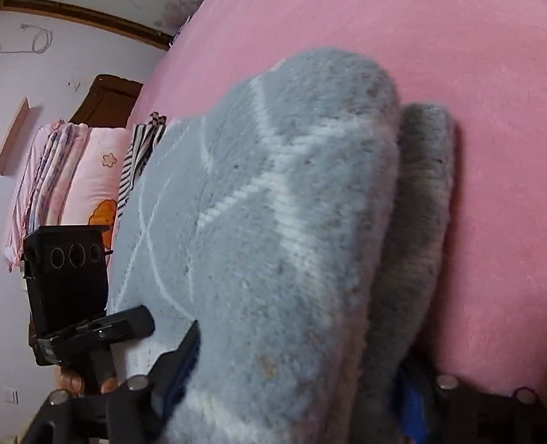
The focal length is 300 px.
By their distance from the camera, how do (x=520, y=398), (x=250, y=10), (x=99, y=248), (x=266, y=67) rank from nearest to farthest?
(x=520, y=398) → (x=266, y=67) → (x=99, y=248) → (x=250, y=10)

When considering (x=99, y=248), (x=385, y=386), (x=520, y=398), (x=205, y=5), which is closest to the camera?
(x=520, y=398)

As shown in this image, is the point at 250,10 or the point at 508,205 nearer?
the point at 508,205

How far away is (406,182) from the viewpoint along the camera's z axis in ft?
0.260

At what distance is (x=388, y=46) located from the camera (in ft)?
0.338

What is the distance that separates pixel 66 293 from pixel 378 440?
0.831 ft

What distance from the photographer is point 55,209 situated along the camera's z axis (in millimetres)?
904

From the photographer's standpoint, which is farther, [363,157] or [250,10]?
[250,10]

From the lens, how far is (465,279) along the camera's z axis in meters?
0.064

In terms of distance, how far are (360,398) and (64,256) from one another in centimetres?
25.7

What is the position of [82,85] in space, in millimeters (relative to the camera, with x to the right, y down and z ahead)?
(-1385, -1017, 1632)

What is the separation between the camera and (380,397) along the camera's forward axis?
0.234 feet

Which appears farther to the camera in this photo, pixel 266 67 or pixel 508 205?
pixel 266 67

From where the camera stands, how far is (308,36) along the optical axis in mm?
162

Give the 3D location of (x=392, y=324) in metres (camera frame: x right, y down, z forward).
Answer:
(0.034, 0.029, 0.075)

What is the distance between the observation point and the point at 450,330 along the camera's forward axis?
0.064m

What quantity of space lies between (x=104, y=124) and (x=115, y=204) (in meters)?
0.919

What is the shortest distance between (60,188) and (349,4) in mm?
1177

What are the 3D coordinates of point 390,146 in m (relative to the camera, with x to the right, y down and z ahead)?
(0.030, -0.020, 0.070)

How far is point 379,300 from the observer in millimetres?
77

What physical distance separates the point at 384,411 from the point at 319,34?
0.622ft

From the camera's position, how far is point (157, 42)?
6.675 feet
